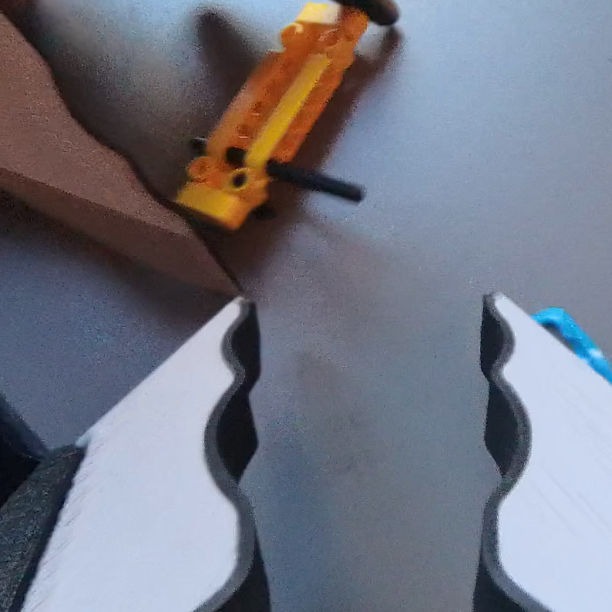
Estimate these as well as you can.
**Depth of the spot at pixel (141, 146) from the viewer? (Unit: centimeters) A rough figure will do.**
around 21 centimeters

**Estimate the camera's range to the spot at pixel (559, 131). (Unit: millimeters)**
around 167 millimeters

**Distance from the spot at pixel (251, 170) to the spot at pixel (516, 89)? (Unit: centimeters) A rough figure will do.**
around 8 centimeters

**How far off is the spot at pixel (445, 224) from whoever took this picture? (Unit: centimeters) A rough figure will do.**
around 17 centimeters

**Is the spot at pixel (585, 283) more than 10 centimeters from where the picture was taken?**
yes

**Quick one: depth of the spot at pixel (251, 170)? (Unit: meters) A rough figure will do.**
around 0.18 meters

